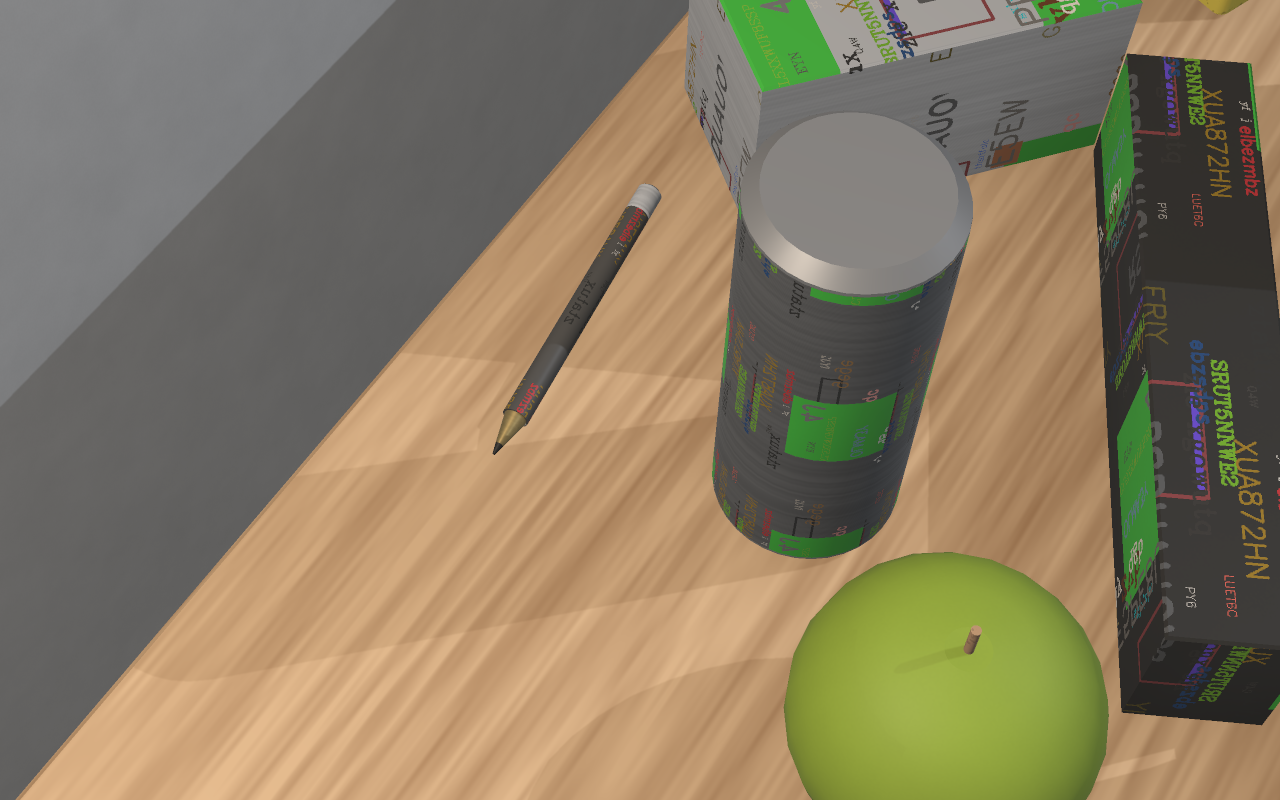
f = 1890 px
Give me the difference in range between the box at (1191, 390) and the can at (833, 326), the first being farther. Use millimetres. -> 76 mm.
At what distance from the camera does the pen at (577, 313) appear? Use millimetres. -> 560 mm.
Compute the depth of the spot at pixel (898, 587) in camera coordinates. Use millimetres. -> 448 mm.
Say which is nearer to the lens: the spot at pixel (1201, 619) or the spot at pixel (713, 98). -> The spot at pixel (1201, 619).
